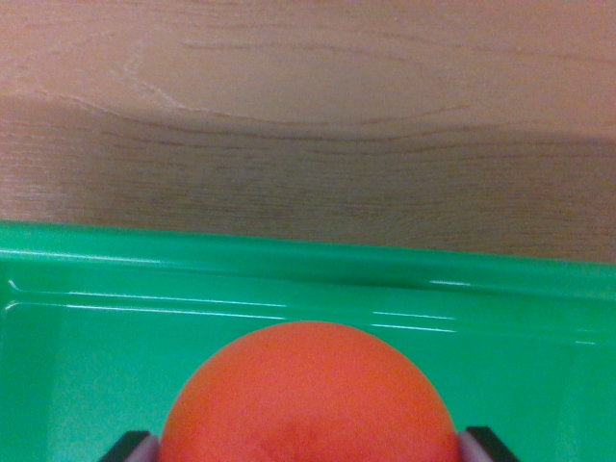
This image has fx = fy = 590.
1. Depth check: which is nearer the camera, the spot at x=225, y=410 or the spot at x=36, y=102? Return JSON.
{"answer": "spot at x=225, y=410"}
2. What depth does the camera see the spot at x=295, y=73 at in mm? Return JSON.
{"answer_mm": 322}
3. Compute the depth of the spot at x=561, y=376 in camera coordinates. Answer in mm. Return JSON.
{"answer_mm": 309}
